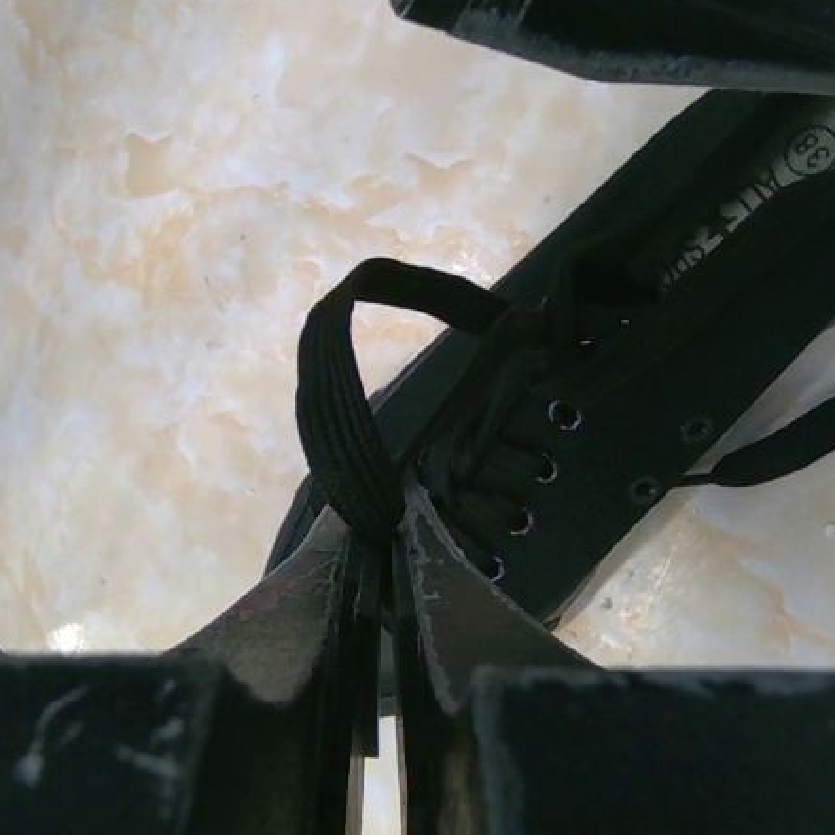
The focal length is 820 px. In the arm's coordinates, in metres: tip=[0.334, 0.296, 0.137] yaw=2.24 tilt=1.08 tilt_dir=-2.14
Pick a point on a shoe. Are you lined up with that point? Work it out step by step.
Shoe: at (614, 372)
Going straight down, the gripper lands at: (536, 493)
Gap right in the image ≈ 0.025 m
Gap up in the image ≈ 0.029 m
Image right, in the arm's axes = (cos(yaw), sin(yaw)) = (cos(2.24), sin(2.24)) = (-0.620, 0.784)
Image up, in the arm's axes = (-sin(yaw), cos(yaw)) = (-0.784, -0.620)
Move = gap right × image right + gap up × image up = 0.025 × (-0.620, 0.784) + 0.029 × (-0.784, -0.620) = (-0.038, 0.002) m
Target = tip + move = (0.334, 0.296) + (-0.038, 0.002) = (0.296, 0.298) m
Distance to move = √((-0.038)² + 0.002²) = 0.038 m
Lined up (within 0.02 m)? 0.038 ≥ 0.02, so no
